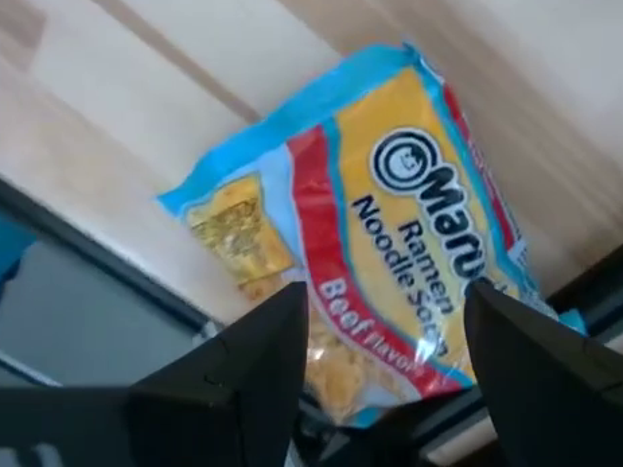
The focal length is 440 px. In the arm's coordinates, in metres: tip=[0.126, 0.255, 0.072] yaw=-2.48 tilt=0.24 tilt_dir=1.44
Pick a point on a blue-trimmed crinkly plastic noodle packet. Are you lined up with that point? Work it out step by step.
Blue-trimmed crinkly plastic noodle packet: at (341, 199)
Going straight down, the gripper lands at: (407, 174)
Offset right in the picture ≈ -0.021 m
Offset up in the picture ≈ 0.005 m, ignoring height (the point only appears below the landing spot because of the viewpoint)
Picture right, in the arm's axes = (cos(yaw), sin(yaw)) = (cos(-2.48), sin(-2.48)) = (-0.789, -0.614)
Picture up, in the arm's axes = (-sin(yaw), cos(yaw)) = (0.614, -0.789)
Move = offset right × picture right + offset up × picture up = -0.021 × (-0.789, -0.614) + 0.005 × (0.614, -0.789) = (0.020, 0.009) m
Target = tip + move = (0.126, 0.255) + (0.020, 0.009) = (0.146, 0.264) m
Length of the move = √(0.020² + 0.009²) = 0.022 m
Lined up (within 0.02 m)? 0.022 ≥ 0.02, so no
